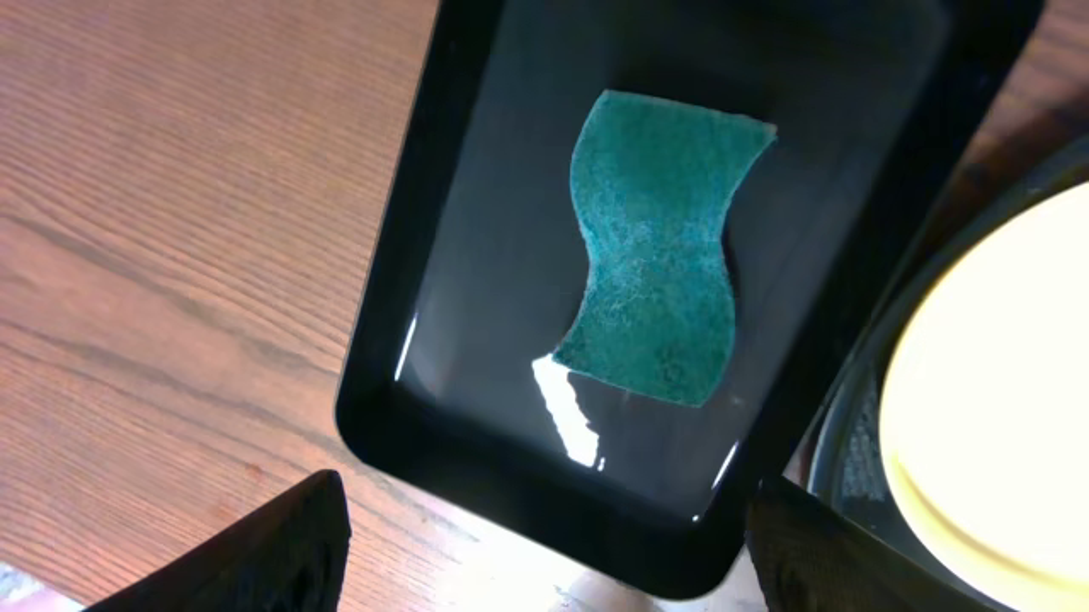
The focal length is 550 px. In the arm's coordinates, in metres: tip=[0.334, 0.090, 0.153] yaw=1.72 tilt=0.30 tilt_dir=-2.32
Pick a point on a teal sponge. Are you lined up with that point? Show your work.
Teal sponge: at (667, 153)
Going straight down, the gripper lands at: (611, 320)
Gap right in the image ≈ 0.019 m
Gap up in the image ≈ 0.065 m
Image right, in the arm's axes = (cos(yaw), sin(yaw)) = (cos(1.72), sin(1.72)) = (-0.149, 0.989)
Image up, in the arm's axes = (-sin(yaw), cos(yaw)) = (-0.989, -0.149)
Move = gap right × image right + gap up × image up = 0.019 × (-0.149, 0.989) + 0.065 × (-0.989, -0.149) = (-0.067, 0.009) m
Target = tip + move = (0.334, 0.090) + (-0.067, 0.009) = (0.267, 0.099) m
Distance to move = √((-0.067)² + 0.009²) = 0.068 m
Lined up (within 0.02 m)? 0.068 ≥ 0.02, so no
